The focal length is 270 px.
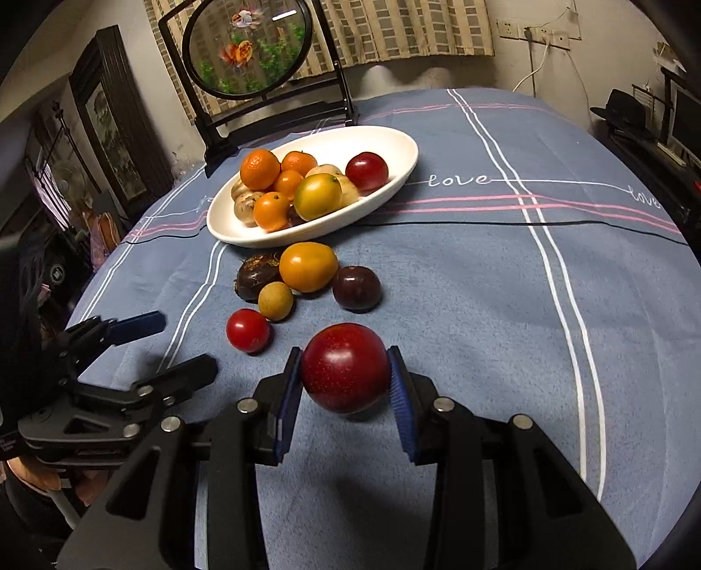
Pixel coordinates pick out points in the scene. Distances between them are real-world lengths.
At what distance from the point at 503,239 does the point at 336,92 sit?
112.1cm

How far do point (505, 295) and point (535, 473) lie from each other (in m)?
0.129

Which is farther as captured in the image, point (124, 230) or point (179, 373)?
point (124, 230)

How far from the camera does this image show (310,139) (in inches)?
14.41

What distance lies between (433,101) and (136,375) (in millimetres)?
646

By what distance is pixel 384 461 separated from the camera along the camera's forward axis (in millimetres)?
112

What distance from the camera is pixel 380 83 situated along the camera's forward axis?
0.883 metres

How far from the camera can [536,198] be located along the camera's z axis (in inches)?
7.45

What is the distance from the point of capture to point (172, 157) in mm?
1307

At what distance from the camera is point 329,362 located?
0.099m

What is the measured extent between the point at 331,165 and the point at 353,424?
0.803 ft

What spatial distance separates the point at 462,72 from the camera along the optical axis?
750 mm

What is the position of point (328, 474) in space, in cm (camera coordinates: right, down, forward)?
(-1.0, 9.6, 11.3)

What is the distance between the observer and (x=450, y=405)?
0.073 metres

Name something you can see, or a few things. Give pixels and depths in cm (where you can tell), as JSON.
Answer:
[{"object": "dark red plum", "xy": [345, 367], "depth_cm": 9.7}, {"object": "dark purple plum", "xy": [356, 288], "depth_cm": 16.7}, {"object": "small yellow fruit", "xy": [275, 301], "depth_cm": 18.0}, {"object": "orange fruit", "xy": [308, 266], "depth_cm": 18.1}, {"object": "white oval plate", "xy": [394, 176]}, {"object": "dark brown fruit", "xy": [256, 276], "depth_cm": 19.7}]

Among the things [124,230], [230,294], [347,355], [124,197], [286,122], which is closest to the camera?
[347,355]

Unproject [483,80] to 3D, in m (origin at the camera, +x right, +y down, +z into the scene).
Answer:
(0.552, -0.828, 0.745)

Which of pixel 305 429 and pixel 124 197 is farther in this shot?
pixel 124 197
